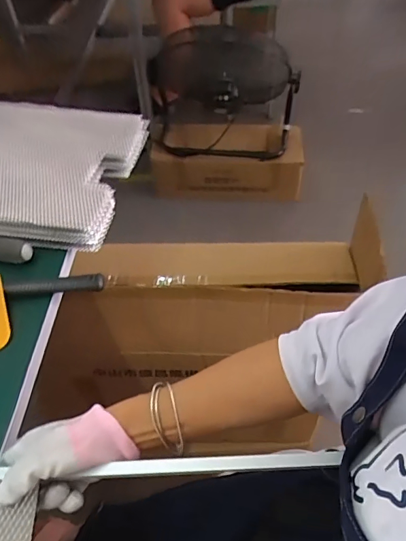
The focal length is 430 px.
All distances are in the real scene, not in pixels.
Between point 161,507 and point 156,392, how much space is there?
16.4cm

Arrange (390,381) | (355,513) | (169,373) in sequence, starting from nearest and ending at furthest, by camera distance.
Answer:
1. (355,513)
2. (390,381)
3. (169,373)

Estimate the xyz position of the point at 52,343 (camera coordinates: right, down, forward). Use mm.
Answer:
(-235, 119, 674)

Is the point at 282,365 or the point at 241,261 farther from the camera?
the point at 241,261

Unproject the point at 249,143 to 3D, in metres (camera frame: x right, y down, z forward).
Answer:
(0.199, -0.509, 1.894)

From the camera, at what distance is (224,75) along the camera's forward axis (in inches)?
61.25

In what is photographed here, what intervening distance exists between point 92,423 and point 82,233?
0.896 feet

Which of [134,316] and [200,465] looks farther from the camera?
[134,316]

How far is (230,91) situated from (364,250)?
90.3 centimetres

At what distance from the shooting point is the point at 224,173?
1.723m

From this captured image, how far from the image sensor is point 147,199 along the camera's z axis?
183.6 centimetres

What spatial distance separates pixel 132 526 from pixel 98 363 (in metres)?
0.303

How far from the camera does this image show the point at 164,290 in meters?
0.608

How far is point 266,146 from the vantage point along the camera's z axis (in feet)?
6.335

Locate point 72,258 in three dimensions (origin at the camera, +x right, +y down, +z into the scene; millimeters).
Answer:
(-169, -11, 575)

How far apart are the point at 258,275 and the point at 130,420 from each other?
44.2 centimetres

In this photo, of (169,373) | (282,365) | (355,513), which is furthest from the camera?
(169,373)

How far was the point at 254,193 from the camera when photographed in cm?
178.7

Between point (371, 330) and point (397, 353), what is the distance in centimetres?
3.3

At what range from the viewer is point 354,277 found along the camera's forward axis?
0.725 m

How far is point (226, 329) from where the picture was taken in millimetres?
637

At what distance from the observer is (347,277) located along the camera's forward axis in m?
0.730

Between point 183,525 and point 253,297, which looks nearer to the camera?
point 183,525
